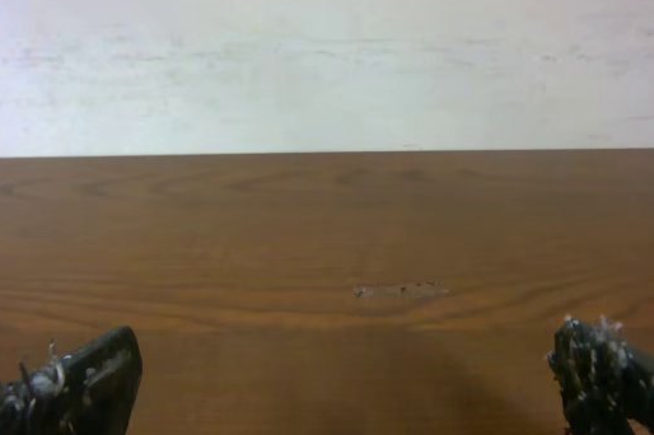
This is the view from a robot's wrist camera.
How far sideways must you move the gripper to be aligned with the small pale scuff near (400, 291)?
Roughly 0.051 meters to the right for the small pale scuff near (400, 291).
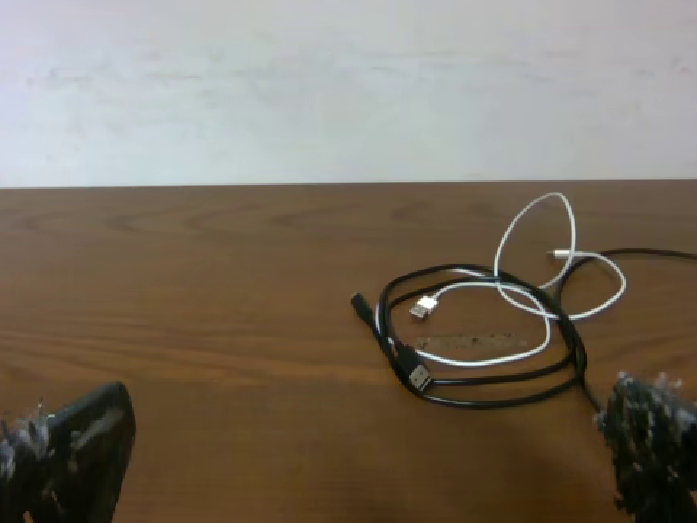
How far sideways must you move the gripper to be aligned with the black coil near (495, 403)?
Roughly 0.086 meters to the right for the black coil near (495, 403).
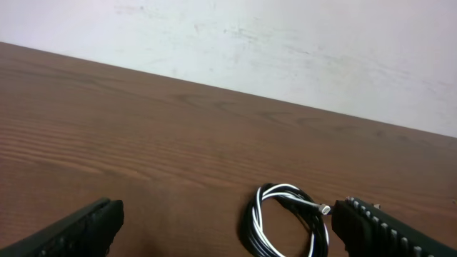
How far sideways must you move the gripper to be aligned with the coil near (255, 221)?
Roughly 0.029 meters to the right for the coil near (255, 221).
